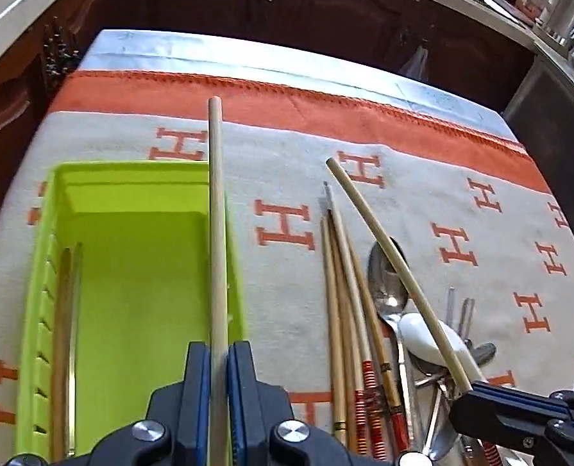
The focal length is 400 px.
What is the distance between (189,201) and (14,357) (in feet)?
0.537

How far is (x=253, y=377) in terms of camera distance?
98 mm

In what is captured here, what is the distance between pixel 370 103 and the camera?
467mm

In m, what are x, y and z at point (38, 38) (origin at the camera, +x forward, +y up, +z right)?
(0.379, 0.255, -0.297)

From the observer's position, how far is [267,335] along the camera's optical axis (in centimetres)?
25.1

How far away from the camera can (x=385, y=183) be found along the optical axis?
381 mm

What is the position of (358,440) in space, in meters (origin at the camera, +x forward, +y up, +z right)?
(0.220, -0.127, 0.050)

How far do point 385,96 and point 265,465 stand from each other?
1.690 feet

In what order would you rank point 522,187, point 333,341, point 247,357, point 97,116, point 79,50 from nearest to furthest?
point 247,357 < point 333,341 < point 97,116 < point 522,187 < point 79,50

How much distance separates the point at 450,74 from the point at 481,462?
3.302ft

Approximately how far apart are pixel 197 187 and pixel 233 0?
28.15 inches

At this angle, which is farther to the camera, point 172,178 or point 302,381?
point 172,178

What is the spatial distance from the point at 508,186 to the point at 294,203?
0.329m

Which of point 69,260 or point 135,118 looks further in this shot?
point 135,118

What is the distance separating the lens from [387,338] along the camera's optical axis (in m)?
0.276

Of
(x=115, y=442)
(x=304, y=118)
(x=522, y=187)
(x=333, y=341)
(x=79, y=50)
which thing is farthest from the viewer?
(x=79, y=50)

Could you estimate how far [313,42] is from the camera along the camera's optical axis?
35.03 inches

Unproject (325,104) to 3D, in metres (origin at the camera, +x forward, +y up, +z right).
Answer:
(0.438, 0.148, 0.048)

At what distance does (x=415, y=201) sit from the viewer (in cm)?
38.0

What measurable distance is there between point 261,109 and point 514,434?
36.3 cm

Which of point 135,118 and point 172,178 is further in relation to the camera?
point 135,118

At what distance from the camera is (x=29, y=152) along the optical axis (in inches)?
11.31

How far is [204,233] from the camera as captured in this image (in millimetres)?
281
